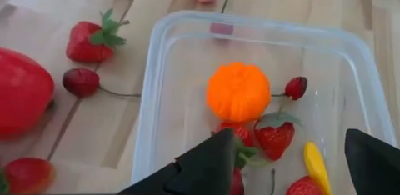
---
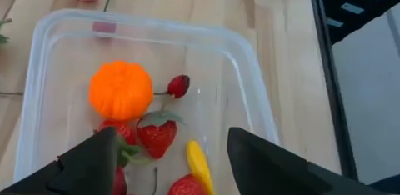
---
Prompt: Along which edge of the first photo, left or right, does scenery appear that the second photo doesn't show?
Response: left

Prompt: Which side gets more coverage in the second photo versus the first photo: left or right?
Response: right

